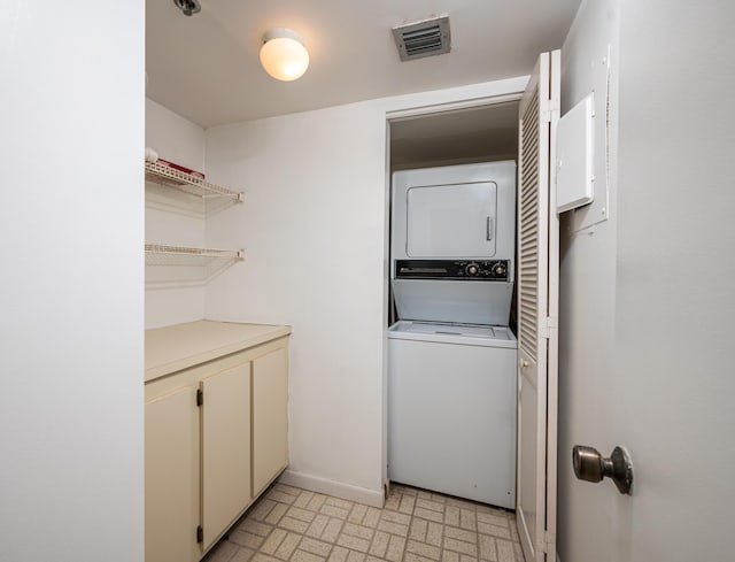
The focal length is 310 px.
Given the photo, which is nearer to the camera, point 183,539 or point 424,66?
point 183,539

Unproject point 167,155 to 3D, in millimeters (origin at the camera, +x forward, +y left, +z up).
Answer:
(2078, 1328, 830)

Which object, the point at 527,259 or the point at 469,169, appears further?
the point at 469,169

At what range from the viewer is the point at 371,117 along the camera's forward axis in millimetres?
1948

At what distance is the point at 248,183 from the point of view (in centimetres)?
223

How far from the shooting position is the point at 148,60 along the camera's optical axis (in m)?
1.58

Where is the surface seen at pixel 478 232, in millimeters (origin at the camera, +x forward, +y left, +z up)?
(2148, -759, 330)

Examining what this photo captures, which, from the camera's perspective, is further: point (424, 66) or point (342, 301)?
point (342, 301)

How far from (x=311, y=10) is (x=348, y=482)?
248 cm

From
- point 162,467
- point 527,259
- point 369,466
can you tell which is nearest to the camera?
point 162,467

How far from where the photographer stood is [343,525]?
1769 mm

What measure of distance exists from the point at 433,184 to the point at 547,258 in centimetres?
115

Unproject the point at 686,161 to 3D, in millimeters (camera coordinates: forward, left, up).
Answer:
(432, -439, 165)

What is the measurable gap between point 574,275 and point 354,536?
68.0 inches

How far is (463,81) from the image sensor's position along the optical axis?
174 cm

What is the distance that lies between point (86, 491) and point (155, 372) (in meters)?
0.59

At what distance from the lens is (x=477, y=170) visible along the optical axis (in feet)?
7.06

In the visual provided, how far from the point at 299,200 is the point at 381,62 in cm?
93

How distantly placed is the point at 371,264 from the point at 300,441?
1281 millimetres

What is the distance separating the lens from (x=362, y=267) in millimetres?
1968

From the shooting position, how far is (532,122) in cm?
147

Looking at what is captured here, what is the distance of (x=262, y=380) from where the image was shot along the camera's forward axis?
1.82m

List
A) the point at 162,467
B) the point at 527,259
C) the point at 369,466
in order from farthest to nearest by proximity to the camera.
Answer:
the point at 369,466 → the point at 527,259 → the point at 162,467
